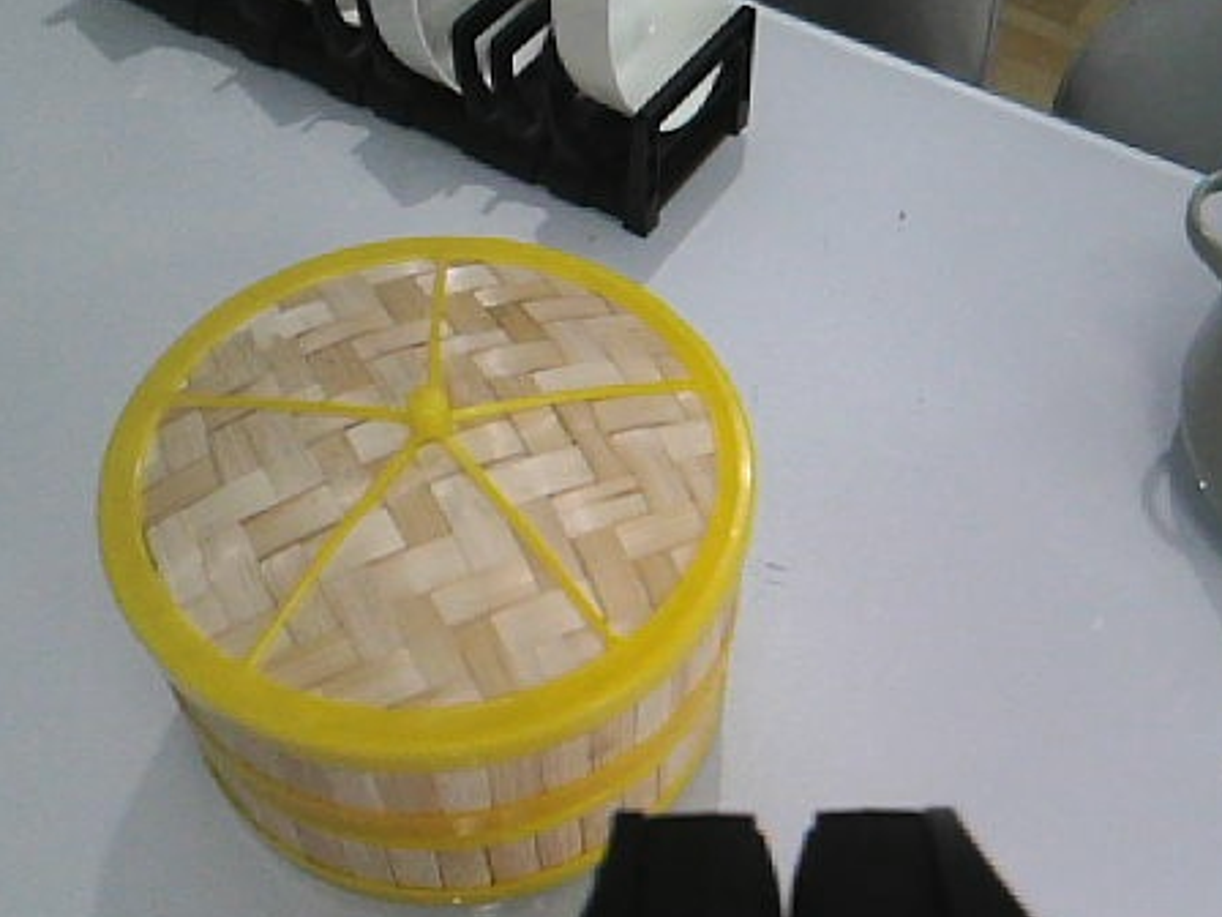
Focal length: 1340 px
Find the true width of the woven lid located at (x=426, y=492). Approximately 8.4 inches
Estimate depth: the woven lid located at (x=426, y=492). Approximately 17.3 inches
What's the z-distance of the bowl rack from the camera? Approximately 29.4 inches
